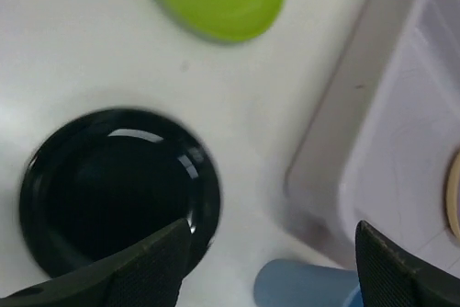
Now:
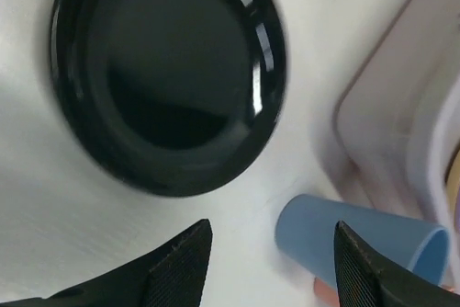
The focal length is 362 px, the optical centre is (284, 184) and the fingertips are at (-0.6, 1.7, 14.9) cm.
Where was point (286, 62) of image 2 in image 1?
[216, 174]
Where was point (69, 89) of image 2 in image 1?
[33, 232]
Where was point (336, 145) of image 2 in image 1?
[295, 210]
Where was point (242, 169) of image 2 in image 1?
[199, 259]
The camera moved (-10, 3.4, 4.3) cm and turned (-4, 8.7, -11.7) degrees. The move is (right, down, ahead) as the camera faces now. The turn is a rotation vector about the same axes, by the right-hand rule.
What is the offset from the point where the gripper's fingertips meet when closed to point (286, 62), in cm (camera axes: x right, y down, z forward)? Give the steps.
Match in image 1: (216, 174)
Lens distortion: small
Corrected for the turn = (216, 174) rotated by (4, -8.7, 11.7) degrees = (163, 128)
Parallax in x = 163 - 286 = -123 px
Pixels from centre = 163 - 284 = -121 px
Depth = (focal length * move right - pixels from centre * move ahead) / parallax = (362 * (-10) - (-121) * 4.3) / (-123) = (-3620 - (-520.3)) / (-123) = -3099.7 / (-123) = 25.2 cm
Right of the camera = (x - centre x) * depth / focal length = (286 - 284) * 25.2 / 362 = 0.1 cm
Down from the camera = (y - centre y) * depth / focal length = (62 - 184) * 25.2 / 362 = -8.5 cm
Offset = (right, down, depth) - fingertips = (0.1, -8.5, 25.2) - (-0.6, 1.7, 14.9) = (0.7, -10.2, 10.3) cm
Between the fingers? no
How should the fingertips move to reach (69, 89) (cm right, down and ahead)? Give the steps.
Match in image 1: (33, 232)
Lens distortion: small
Corrected for the turn = (33, 232) rotated by (4, -8.7, 11.7) degrees = (-61, 147)
Parallax in x = -61 - 69 = -130 px
Pixels from centre = -61 - 284 = -345 px
Depth = (focal length * move right - pixels from centre * move ahead) / parallax = (362 * (-10) - (-345) * 4.3) / (-130) = (-3620 - (-1483.5)) / (-130) = -2136.5 / (-130) = 16.4 cm
Right of the camera = (x - centre x) * depth / focal length = (69 - 284) * 16.4 / 362 = -9.7 cm
Down from the camera = (y - centre y) * depth / focal length = (89 - 184) * 16.4 / 362 = -4.3 cm
Offset = (right, down, depth) - fingertips = (-9.7, -4.3, 16.4) - (-0.6, 1.7, 14.9) = (-9.1, -6.0, 1.5) cm
Between the fingers? no
